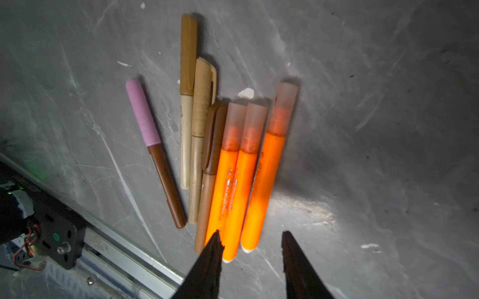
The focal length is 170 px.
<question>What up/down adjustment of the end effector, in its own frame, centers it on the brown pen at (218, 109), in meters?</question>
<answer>up: 0.052 m</answer>
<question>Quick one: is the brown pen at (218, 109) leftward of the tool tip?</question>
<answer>yes</answer>
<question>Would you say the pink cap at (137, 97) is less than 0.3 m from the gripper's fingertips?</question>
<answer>yes</answer>
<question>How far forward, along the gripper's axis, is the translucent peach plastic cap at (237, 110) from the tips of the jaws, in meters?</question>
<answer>0.064 m</answer>
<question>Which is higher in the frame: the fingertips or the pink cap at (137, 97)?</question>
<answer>the pink cap at (137, 97)</answer>
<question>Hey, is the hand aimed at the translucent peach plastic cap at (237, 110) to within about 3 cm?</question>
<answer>no</answer>
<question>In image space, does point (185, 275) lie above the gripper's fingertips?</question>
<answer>no</answer>
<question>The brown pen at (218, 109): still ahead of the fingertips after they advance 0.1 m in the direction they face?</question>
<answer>no</answer>
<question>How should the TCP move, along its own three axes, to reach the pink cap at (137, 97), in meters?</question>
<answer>left: 0.100 m / up: 0.056 m / forward: 0.092 m</answer>
